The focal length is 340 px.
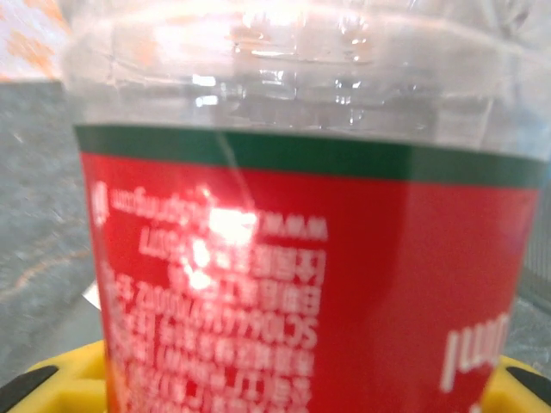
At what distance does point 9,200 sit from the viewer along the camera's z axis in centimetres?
37.2

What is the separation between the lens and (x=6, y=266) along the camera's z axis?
1.099 ft

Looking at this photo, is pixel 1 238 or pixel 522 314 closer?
pixel 522 314

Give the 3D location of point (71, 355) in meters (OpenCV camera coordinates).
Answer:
(-0.042, 0.031, 0.068)

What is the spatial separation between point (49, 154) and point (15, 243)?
4.42 inches

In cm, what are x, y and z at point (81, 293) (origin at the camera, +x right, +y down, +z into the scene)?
(-18.7, 8.5, 31.6)

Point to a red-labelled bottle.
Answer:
(293, 258)

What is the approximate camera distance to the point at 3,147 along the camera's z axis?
0.409 m

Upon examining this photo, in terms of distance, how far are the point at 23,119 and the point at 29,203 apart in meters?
0.136

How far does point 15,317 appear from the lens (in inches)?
12.22

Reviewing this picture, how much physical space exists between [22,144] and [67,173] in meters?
0.085

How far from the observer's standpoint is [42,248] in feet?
1.119

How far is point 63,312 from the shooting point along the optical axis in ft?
1.013

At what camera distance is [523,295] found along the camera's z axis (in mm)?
282

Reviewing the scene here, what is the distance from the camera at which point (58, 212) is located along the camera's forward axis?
35.9cm

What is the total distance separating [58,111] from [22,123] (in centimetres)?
4.5

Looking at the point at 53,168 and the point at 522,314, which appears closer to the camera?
the point at 522,314
